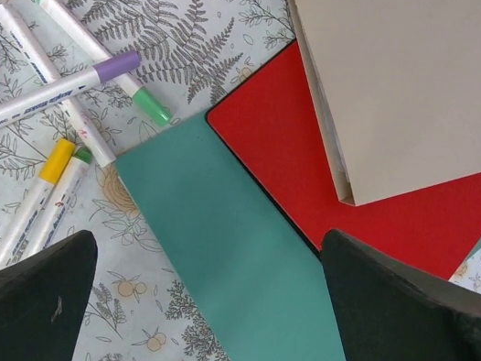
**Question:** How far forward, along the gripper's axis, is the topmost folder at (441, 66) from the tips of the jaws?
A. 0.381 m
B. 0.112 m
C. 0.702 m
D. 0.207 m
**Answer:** D

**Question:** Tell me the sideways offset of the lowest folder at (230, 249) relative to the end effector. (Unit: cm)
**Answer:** right 1.6 cm

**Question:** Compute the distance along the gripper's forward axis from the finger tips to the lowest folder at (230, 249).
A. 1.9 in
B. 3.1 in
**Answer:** B

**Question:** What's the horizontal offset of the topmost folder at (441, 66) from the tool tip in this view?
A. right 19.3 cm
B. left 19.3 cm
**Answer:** A

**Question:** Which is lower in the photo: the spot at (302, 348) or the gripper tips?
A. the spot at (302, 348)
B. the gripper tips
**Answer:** A

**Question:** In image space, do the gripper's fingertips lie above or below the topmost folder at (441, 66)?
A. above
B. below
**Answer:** B

